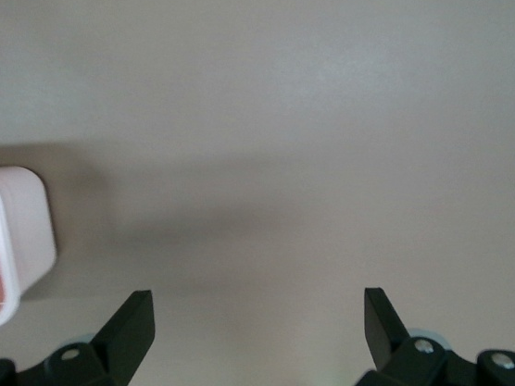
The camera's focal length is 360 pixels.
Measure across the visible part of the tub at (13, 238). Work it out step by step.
True size ≈ 20.1 cm
Opposite edges: (20, 167), (20, 297)
Apparent size = 297 - 167 = 130 px
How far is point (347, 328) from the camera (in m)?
0.648
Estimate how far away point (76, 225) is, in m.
0.620
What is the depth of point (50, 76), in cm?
58.2
